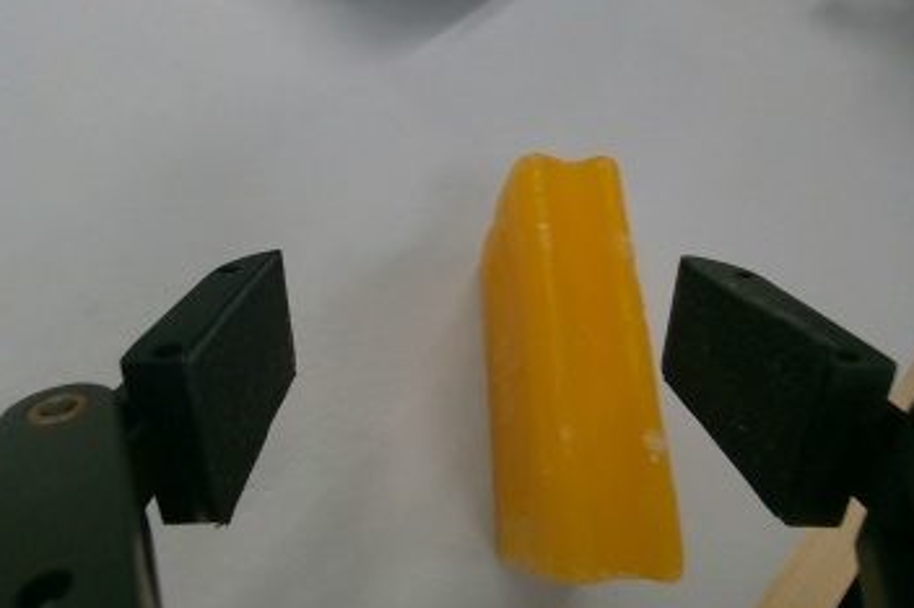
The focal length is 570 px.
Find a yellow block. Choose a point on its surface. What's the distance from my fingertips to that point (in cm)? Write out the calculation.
Where the fingertips would meet: at (466, 279), depth ≈ 10.8 cm
Yellow block: at (575, 383), depth ≈ 13.3 cm
Forward = object depth − fingertip depth = 13.3 − 10.8 = 2.5 cm
Right of the fingertips ≈ 2.7 cm
Down from the fingertips ≈ 2.3 cm
Distance = √(forward² + right² + down²) = √(2.5² + 2.7² + 2.3²) = 4.3 cm
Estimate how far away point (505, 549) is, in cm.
16.3
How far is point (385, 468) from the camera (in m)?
0.180
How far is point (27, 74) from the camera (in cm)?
22.0
